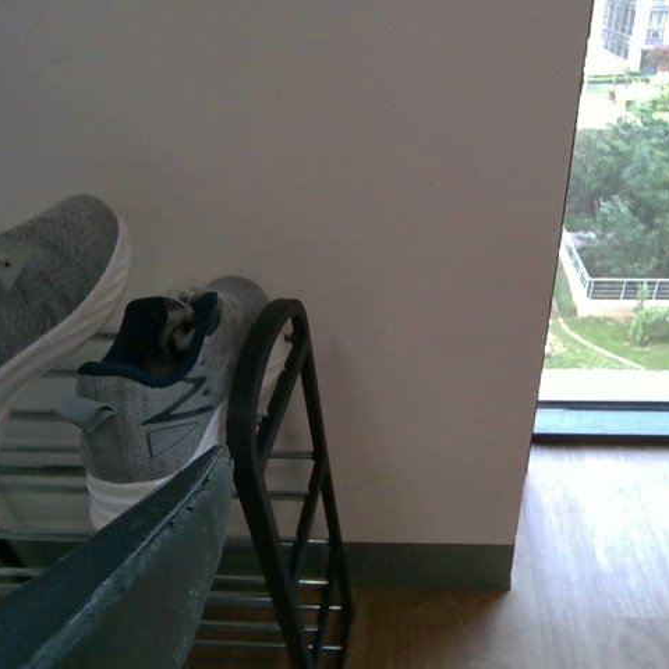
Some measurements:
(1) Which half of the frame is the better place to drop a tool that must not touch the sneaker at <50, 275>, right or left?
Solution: Right
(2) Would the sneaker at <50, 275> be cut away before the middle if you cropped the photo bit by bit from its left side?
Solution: Yes
